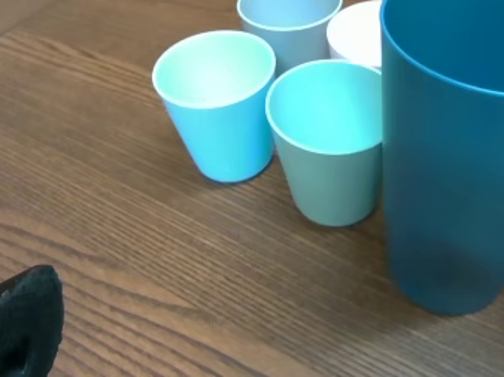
How wide is the light blue cup @ (213, 72) from the gripper's point of view?
A: 10 cm B: 6 cm
B
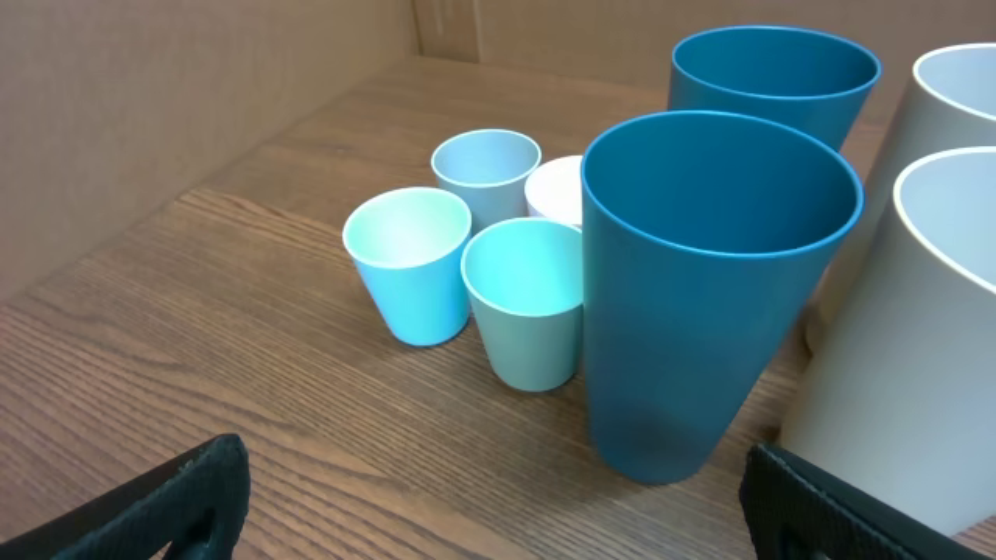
How wide is the dark blue cup @ (724, 199) from the gripper's point of view?
A: 14 cm B: 5 cm C: 8 cm D: 23 cm
C
